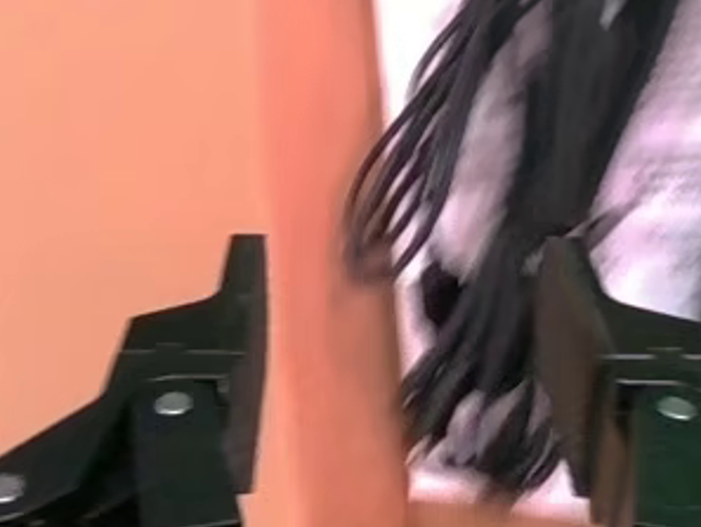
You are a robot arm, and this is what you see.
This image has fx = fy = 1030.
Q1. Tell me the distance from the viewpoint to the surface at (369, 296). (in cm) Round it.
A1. It's about 32 cm away.

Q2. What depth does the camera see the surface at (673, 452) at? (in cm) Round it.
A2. About 11 cm from the camera.

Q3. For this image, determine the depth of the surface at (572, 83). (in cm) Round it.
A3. 27 cm or so.

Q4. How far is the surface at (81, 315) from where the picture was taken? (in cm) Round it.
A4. That's 41 cm.

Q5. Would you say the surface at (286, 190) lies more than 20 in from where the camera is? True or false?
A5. False.

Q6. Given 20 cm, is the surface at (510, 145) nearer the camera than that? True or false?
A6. False.

